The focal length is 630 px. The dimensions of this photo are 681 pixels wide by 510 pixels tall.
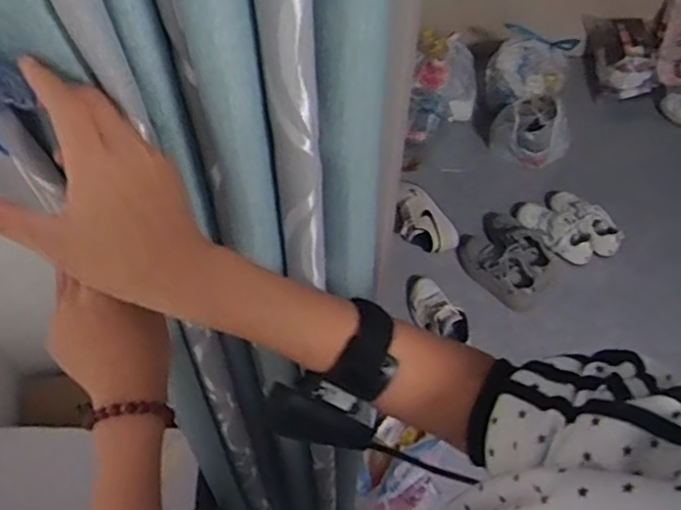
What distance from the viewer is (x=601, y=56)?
2125 millimetres

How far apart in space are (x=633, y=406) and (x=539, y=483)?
60mm

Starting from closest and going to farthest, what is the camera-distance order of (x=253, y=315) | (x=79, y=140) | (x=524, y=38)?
(x=79, y=140), (x=253, y=315), (x=524, y=38)

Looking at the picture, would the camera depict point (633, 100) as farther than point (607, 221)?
Yes

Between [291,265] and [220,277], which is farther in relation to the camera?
[291,265]

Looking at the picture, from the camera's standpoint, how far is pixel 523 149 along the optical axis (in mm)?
1914

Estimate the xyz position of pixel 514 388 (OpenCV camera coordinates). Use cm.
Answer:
(10.4, 8.0, 37.7)

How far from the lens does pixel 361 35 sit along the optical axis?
1.109 feet

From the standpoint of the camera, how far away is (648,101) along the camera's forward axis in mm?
2076

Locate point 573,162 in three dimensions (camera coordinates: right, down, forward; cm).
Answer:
(74.8, -29.5, 201.6)

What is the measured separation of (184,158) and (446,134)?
1752mm

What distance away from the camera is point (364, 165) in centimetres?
43.3

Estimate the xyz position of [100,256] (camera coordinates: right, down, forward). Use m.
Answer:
(-0.129, 0.001, 0.338)

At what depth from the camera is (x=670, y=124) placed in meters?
2.07

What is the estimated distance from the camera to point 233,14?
310 millimetres

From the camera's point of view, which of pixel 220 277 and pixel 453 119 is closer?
pixel 220 277

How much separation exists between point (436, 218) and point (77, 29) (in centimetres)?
150.0

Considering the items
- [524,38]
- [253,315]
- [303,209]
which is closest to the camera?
[253,315]

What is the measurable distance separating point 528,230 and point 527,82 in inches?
20.08

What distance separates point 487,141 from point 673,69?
2.566 feet

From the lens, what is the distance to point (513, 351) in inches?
64.94

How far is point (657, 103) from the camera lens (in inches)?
81.90

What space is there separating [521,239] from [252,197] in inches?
55.91
